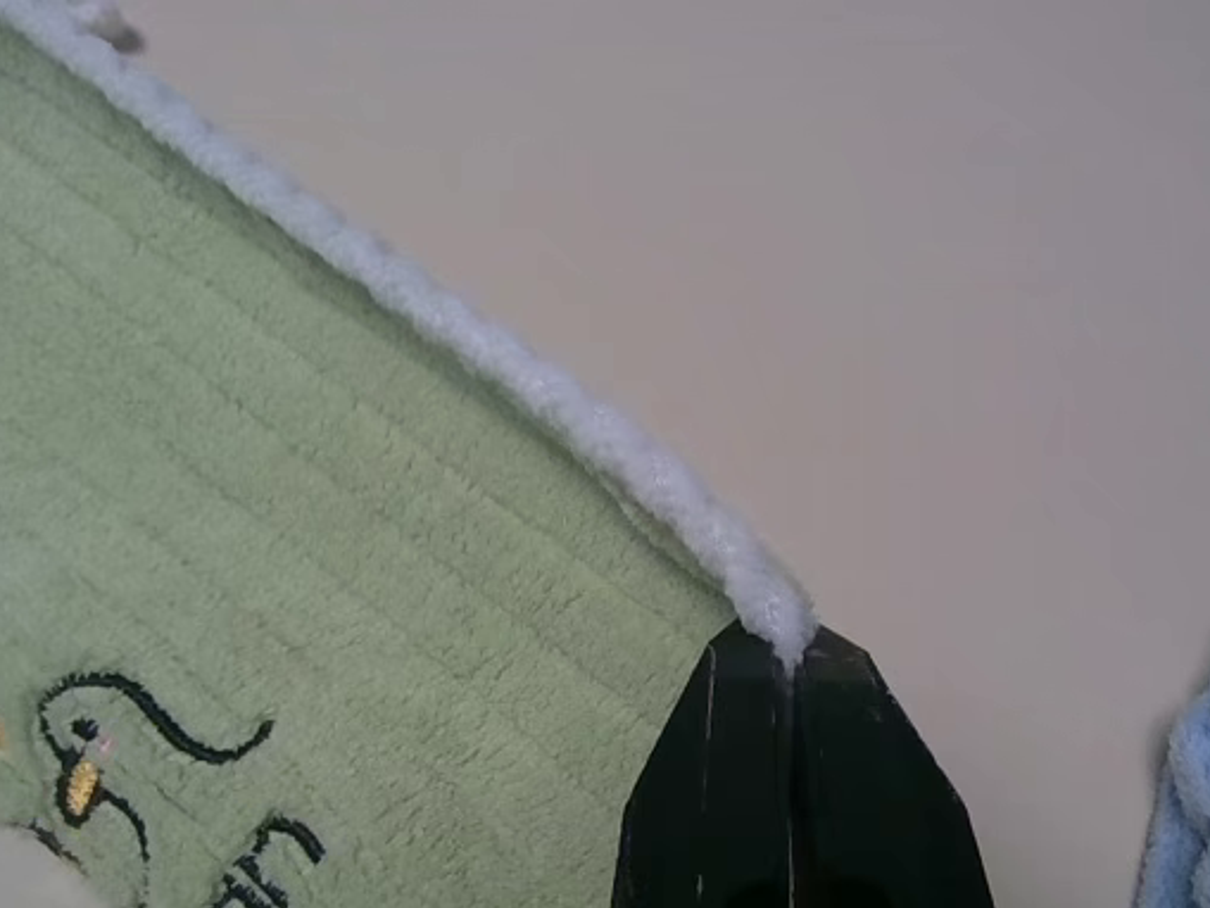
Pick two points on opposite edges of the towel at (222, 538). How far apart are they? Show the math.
True size ~ 11.8 cm
Endpoints: (9, 828), (418, 274)
Size in the image = sqrt((418 - 9)**2 + (828 - 274)**2) = 689 px
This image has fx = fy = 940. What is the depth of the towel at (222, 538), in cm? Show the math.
Depth = focal length * true size / size in the image = 940 * 11.8 / 689 = 16.1 cm
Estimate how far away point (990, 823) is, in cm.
18.4
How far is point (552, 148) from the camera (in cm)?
24.7
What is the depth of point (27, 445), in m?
0.17
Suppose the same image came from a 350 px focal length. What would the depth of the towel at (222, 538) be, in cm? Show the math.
Depth = focal length * true size / size in the image = 350 * 11.8 / 689 = 6.0 cm
